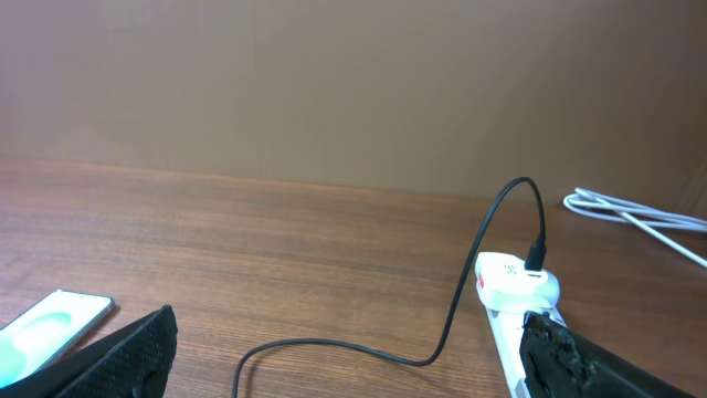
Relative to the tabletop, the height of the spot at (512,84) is 19.8 centimeters.
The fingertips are 18.7 centimeters off the tabletop.
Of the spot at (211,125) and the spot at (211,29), the spot at (211,29) is higher.
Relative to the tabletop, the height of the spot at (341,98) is 15.6 centimeters.
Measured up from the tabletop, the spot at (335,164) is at 4.1 centimeters.
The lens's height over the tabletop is 25.9 centimeters.
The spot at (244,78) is 17.6 centimeters above the tabletop.
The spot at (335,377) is 0.0 centimeters above the tabletop.
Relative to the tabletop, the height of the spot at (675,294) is 0.0 centimeters.
